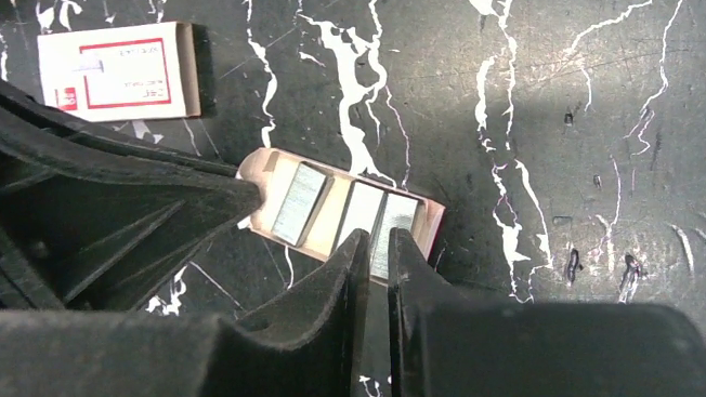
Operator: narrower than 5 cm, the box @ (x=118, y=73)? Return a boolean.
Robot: true
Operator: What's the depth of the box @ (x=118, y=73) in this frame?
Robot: About 19.7 cm.
